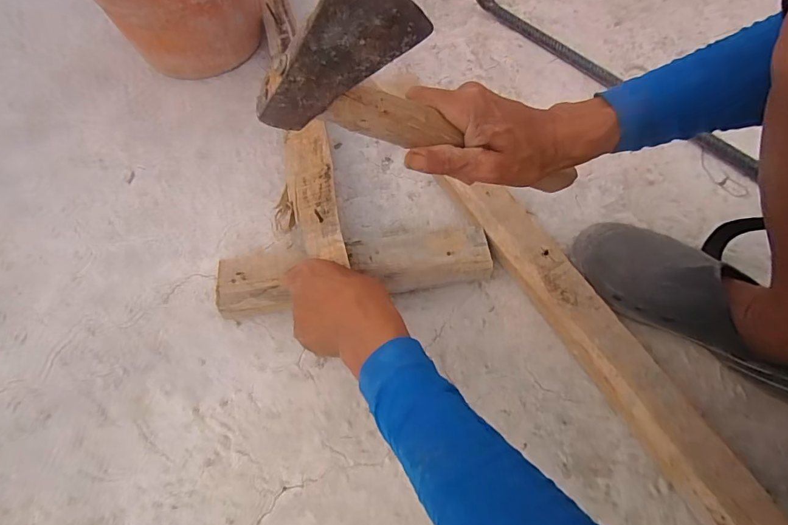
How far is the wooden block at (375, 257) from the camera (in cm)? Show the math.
Endpoints: (215, 290), (488, 246)
Real size ≈ 31.6 cm
Size in the image = √((488 − 215)² + (290 − 246)²) = 277 px
Focal length ≈ 440 px
Depth = focal length × real size / size in the image = 440 × 31.6 / 277 = 50.2 cm
